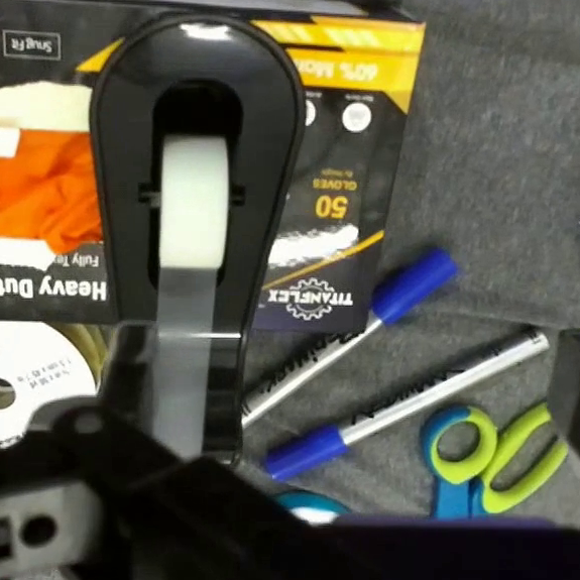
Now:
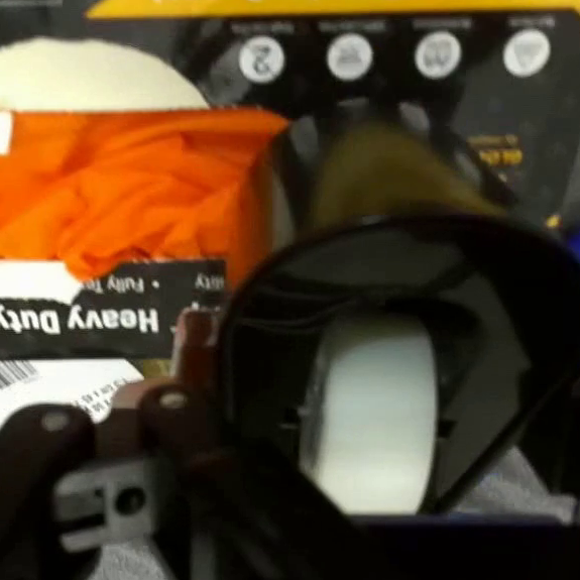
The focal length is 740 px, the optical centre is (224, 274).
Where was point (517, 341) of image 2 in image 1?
moved
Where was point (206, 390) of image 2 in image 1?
on the gripper
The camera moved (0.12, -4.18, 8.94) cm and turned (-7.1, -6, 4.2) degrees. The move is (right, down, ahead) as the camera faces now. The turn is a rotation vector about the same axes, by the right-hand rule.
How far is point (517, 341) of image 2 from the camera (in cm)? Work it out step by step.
Same point in image 1: it moved, so can't triangulate
Estimated depth ≈ 14.4 cm
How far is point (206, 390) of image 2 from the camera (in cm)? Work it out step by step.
Same point in image 1: it moves with the camera, so can't triangulate
Estimated depth ≈ 12.9 cm
